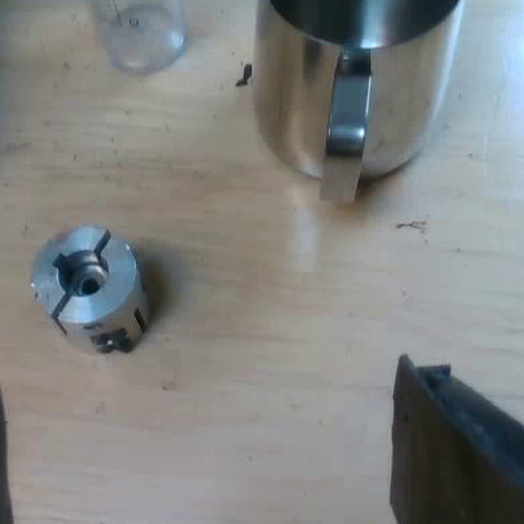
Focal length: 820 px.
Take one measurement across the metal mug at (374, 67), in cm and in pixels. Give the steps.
Real size ≈ 7.3 cm
Opposite edges: (254, 62), (448, 71)
Size in the image = √((448 - 254)² + (71 - 62)²) = 194 px
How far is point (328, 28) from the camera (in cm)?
34.7
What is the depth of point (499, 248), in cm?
33.8
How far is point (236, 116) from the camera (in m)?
0.376
